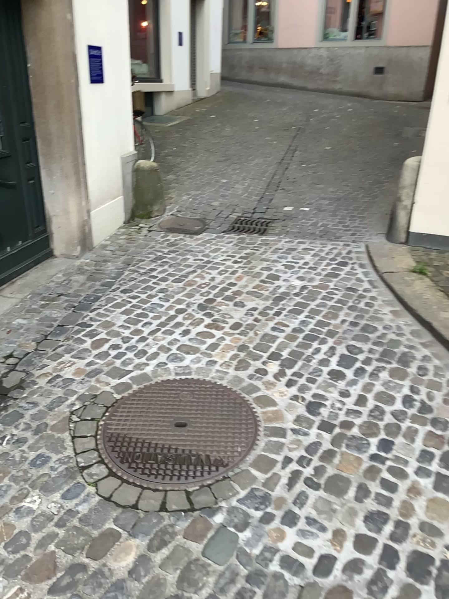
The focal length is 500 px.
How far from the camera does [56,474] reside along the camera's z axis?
1964mm

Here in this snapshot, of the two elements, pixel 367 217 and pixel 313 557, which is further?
pixel 367 217

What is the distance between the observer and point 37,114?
3.66 metres

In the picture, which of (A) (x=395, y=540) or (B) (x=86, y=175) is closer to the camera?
(A) (x=395, y=540)

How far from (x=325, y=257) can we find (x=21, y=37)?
2.77m

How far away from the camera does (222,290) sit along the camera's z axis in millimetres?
3547

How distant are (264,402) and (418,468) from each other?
73cm

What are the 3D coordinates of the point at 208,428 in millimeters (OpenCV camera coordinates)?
(-70, 610, 2242)

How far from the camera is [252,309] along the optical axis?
10.7ft

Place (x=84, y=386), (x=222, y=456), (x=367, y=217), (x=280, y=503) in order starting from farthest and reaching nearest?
(x=367, y=217) → (x=84, y=386) → (x=222, y=456) → (x=280, y=503)

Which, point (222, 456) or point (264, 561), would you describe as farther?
point (222, 456)

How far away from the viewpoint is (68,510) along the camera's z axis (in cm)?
181

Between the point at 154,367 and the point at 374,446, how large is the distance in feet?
3.89

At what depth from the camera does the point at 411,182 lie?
4055 mm

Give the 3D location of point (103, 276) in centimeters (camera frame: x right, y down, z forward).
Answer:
(-92, -13, 381)

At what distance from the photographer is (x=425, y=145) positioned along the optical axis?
3914 millimetres

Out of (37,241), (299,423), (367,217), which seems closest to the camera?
(299,423)

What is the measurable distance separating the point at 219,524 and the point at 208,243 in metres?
3.02

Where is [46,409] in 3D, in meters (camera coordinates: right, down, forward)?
(-0.83, 0.54, 2.33)

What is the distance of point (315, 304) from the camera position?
131 inches

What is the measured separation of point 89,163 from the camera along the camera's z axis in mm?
4168

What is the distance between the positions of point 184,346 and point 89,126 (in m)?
2.23

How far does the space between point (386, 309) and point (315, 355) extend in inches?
31.2
